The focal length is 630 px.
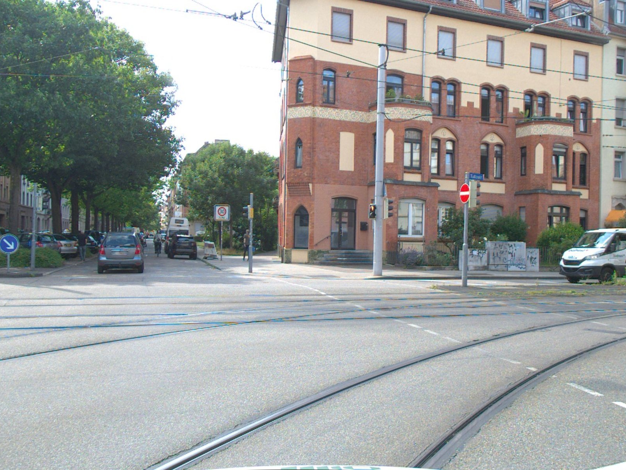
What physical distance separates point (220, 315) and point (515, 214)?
31.7 meters

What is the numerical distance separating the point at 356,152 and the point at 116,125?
1301 centimetres

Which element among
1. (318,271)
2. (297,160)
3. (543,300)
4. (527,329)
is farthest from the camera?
(297,160)

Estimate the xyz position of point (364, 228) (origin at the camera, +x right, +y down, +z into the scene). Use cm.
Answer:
(287, -37, 3577)

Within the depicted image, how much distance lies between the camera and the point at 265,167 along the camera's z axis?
6453cm

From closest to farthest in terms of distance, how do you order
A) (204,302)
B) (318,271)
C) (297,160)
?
(204,302)
(318,271)
(297,160)

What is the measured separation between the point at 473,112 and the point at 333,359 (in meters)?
33.7

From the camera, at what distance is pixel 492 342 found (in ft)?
31.1

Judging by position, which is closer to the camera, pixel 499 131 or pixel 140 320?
pixel 140 320

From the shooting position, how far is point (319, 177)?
34.7 m

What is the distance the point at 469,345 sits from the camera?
9.16 m

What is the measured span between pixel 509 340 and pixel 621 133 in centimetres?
3958

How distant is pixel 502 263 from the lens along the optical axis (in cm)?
3185

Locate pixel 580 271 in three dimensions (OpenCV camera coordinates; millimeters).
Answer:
(10753, 1389, 25720)

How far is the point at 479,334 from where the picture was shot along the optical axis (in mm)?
10301

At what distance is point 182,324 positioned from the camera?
10.7 metres

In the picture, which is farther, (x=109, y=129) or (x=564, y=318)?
(x=109, y=129)

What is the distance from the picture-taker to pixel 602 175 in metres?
43.2

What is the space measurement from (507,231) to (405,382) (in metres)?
33.1

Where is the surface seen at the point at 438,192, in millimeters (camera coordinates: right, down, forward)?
(7480, -2403, 37943)

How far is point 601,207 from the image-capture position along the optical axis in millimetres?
43240

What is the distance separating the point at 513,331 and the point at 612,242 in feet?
60.7

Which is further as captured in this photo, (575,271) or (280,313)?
(575,271)
